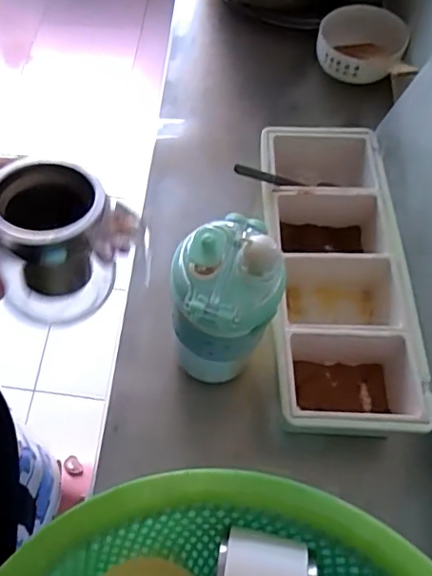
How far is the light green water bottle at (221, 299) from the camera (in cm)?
43.9
